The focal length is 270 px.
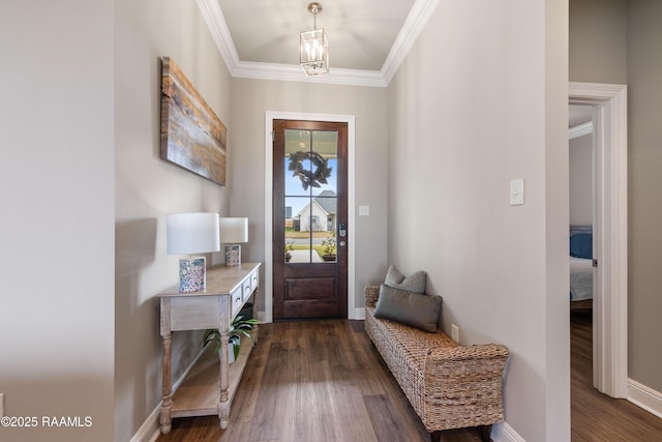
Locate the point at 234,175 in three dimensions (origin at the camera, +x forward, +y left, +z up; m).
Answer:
(3.07, 1.08, 0.51)

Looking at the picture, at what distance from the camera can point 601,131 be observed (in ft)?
5.73

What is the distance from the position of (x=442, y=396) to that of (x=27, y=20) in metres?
2.44

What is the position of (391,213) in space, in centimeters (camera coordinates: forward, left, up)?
(311, -69, 8)

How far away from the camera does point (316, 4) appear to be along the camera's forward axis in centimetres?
218

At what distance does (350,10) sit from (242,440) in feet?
9.98

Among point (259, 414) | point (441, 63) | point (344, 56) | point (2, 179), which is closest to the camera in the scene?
point (2, 179)

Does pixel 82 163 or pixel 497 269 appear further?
pixel 497 269

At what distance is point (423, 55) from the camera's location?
2.28 meters

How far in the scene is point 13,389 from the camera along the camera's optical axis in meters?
1.12

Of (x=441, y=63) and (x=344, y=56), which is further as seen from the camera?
(x=344, y=56)

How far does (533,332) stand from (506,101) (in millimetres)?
1091

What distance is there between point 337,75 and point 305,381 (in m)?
3.06

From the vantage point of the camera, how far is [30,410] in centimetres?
113

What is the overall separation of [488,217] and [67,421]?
7.07ft

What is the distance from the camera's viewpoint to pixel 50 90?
1.13 metres

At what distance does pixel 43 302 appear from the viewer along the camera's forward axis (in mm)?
1132

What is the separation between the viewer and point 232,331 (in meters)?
1.93

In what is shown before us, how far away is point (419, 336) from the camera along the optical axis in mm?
1855

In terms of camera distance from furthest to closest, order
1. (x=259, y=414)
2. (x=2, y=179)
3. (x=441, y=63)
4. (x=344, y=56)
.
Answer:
(x=344, y=56), (x=441, y=63), (x=259, y=414), (x=2, y=179)

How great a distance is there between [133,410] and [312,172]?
8.03ft

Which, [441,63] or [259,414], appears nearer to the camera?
[259,414]

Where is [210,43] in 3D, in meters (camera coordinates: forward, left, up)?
(2.35, 1.03, 1.52)
